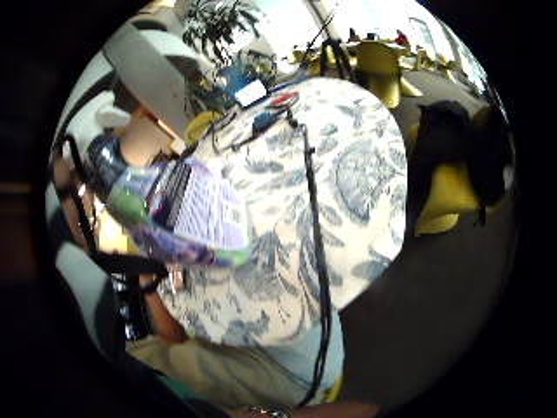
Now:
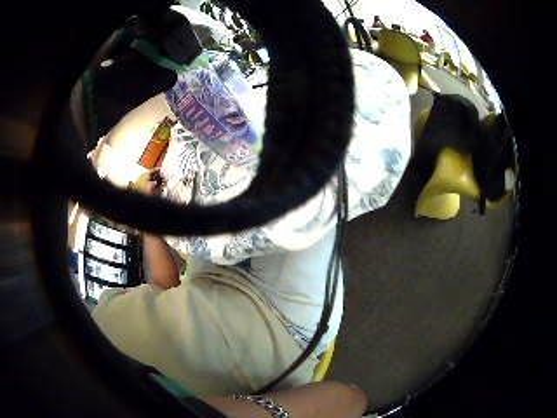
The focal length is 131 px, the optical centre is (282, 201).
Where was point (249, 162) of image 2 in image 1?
[231, 269]
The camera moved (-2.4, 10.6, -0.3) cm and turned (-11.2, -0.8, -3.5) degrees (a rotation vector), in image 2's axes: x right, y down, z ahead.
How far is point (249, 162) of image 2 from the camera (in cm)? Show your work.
Same point in image 1: (231, 269)
Lens distortion: too large to triangulate
Depth ~ 17.1 cm
